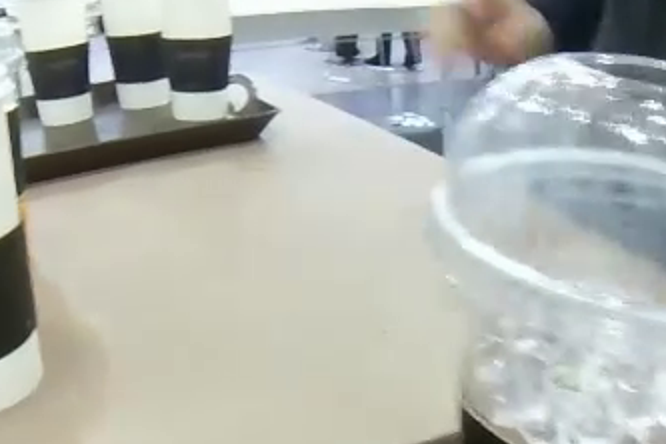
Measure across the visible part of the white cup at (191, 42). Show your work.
Real size ≈ 7.0 cm
Endpoints: (165, 42), (231, 42)
Size in the image = 231 - 165 = 66 px
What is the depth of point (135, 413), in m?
0.346
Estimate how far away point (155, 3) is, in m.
0.770
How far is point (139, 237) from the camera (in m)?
0.530
